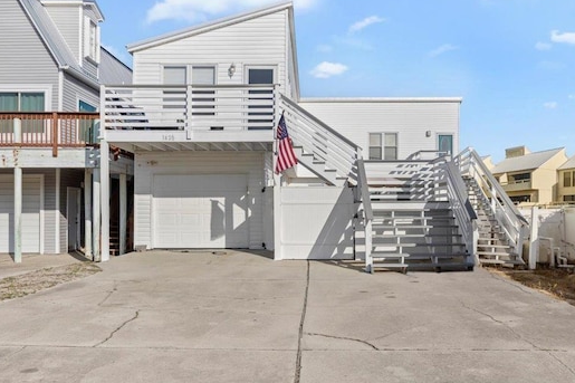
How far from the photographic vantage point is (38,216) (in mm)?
14090

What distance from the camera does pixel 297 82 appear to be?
790 inches

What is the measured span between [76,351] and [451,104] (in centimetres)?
1506

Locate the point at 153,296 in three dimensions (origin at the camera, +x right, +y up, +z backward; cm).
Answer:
(-208, -164, -709)

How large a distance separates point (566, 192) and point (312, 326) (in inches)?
2141

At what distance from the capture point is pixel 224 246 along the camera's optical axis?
13.6 m

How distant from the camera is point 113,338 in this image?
4.86 meters

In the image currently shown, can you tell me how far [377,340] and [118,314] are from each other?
3.38 metres

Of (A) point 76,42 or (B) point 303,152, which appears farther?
(A) point 76,42

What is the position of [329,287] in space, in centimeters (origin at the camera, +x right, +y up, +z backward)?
(73, -165, -774)

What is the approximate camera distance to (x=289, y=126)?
37.5 ft

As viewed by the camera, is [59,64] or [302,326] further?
[59,64]

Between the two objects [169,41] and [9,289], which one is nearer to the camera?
[9,289]

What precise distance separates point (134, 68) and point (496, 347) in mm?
12789

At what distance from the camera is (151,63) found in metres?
14.0

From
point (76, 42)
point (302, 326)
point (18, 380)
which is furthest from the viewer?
point (76, 42)

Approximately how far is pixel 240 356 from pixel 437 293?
13.4 ft

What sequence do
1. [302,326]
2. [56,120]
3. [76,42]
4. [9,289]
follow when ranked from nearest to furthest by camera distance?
[302,326] → [9,289] → [56,120] → [76,42]

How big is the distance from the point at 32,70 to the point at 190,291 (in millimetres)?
10479

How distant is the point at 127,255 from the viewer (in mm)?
12658

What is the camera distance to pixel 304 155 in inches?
447

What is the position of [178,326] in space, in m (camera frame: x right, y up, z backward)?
(-1.29, -1.60, -5.35)

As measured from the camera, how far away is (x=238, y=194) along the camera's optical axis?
13.7 metres
